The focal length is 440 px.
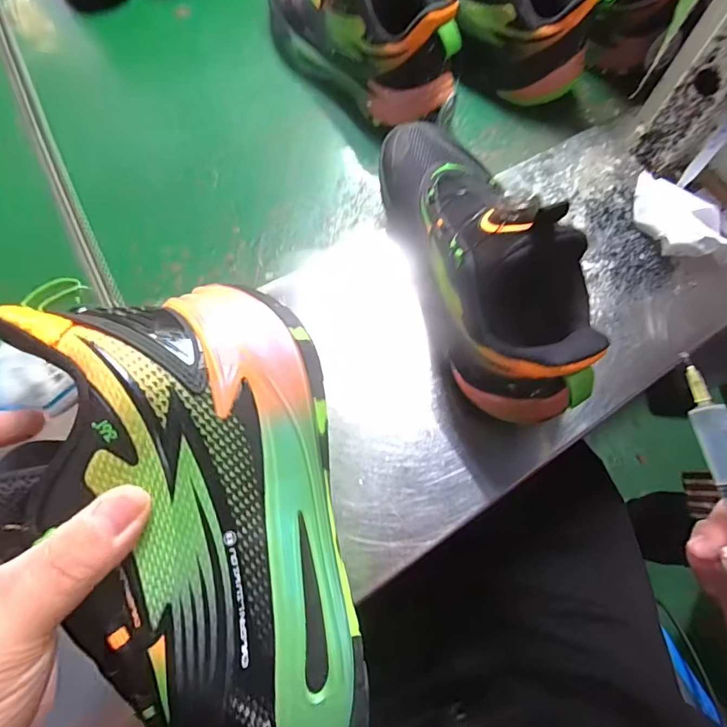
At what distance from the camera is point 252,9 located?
0.519 metres

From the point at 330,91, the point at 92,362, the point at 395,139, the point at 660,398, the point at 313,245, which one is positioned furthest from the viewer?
the point at 660,398

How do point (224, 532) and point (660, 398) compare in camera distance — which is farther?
point (660, 398)

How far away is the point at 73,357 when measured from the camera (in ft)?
0.607

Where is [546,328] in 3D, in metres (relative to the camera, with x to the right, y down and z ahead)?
(0.104, -0.020, 0.235)

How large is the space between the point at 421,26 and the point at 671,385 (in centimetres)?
107.2

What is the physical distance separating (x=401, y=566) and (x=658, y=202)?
0.378 meters

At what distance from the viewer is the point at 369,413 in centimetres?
33.5

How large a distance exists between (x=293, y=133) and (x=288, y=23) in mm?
122

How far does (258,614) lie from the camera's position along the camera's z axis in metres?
0.185

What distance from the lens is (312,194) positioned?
436 millimetres

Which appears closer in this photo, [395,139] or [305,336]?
[305,336]

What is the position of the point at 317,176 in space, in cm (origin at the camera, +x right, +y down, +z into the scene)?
(-4.6, -19.5, 44.3)

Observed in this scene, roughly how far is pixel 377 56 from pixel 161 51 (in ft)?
0.962

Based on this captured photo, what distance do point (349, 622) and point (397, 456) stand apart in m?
0.139

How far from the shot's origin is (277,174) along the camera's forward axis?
0.448 metres

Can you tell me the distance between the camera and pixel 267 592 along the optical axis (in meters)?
0.187

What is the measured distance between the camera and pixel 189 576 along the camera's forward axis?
185mm

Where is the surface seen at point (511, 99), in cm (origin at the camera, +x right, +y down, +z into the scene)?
(17.0, -30.3, 45.7)

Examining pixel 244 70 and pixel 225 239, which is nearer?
pixel 225 239

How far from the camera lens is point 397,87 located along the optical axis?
1.367ft

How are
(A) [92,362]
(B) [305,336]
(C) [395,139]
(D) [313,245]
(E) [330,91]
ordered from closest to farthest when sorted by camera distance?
(A) [92,362]
(B) [305,336]
(C) [395,139]
(D) [313,245]
(E) [330,91]

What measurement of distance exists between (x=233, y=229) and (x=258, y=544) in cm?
32.1
